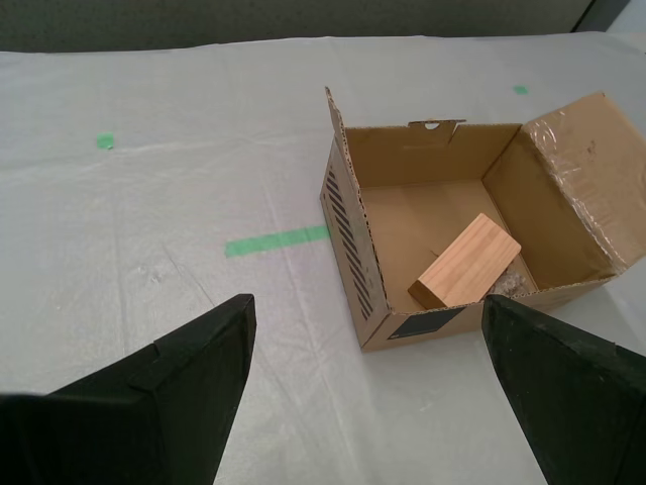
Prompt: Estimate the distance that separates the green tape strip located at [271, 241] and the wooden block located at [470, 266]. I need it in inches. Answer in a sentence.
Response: The green tape strip located at [271, 241] and the wooden block located at [470, 266] are 8.6 inches apart.

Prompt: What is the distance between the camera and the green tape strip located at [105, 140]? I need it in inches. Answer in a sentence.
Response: Judging by eye, the green tape strip located at [105, 140] is 18.8 inches from the camera.

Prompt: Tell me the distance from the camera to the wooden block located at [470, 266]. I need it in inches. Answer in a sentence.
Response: The distance between the lens and the wooden block located at [470, 266] is 16.5 inches.

